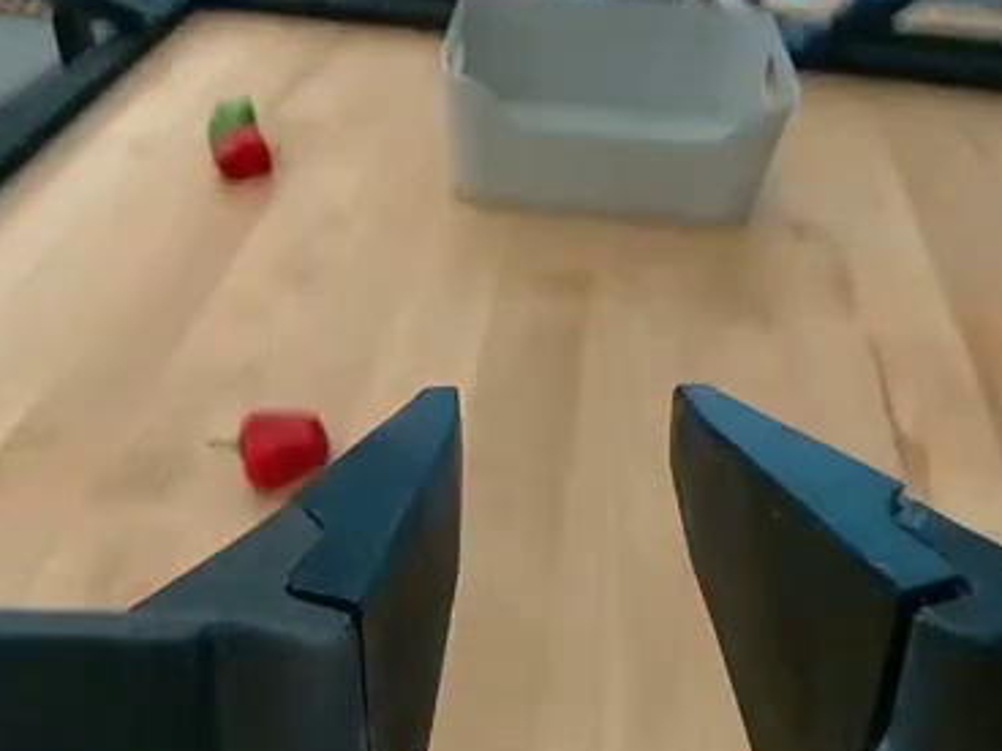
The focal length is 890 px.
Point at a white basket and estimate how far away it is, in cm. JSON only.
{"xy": [619, 91], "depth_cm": 57.9}
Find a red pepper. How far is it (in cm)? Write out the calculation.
Position in the image: (287, 444)
Endpoints: (240, 450), (328, 450)
Size in the image = 328 - 240 = 88 px
Actual size ≈ 3.4 cm
Distance from the camera = focal length · actual size / size in the image = 890 · 3.4 / 88 = 34.4 cm
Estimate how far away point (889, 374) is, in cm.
41.7
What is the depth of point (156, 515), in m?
0.34
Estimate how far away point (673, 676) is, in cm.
29.8
